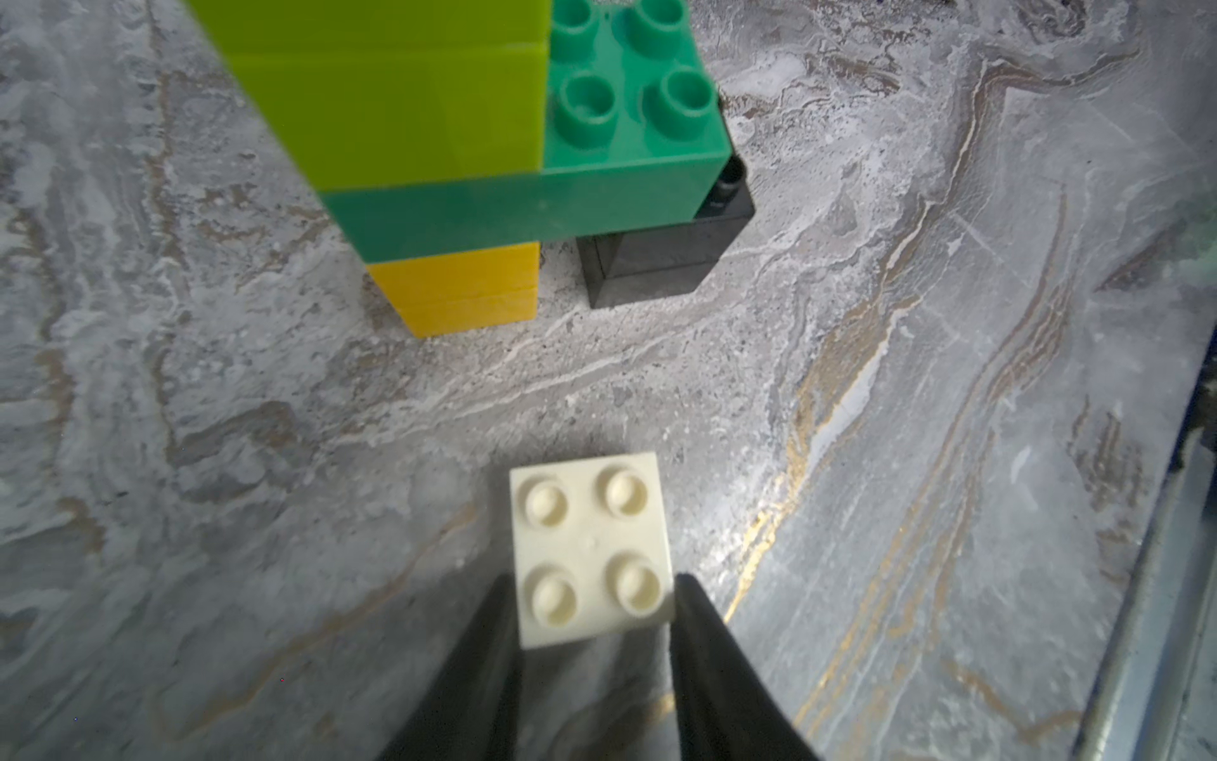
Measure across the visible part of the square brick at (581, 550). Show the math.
Actual span ≈ 3.2 cm
Edges: (513, 559), (668, 540)
Span in pixels = √((668 - 513)² + (559 - 540)²) = 156 px
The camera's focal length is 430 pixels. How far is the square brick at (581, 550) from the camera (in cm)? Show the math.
Depth = focal length · actual span / span in pixels = 430 · 3.2 / 156 = 8.8 cm
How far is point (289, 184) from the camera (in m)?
0.11
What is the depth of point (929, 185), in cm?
15.8
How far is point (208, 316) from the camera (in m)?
0.10
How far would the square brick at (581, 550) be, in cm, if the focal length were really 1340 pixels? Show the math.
Depth = focal length · actual span / span in pixels = 1340 · 3.2 / 156 = 27.5 cm
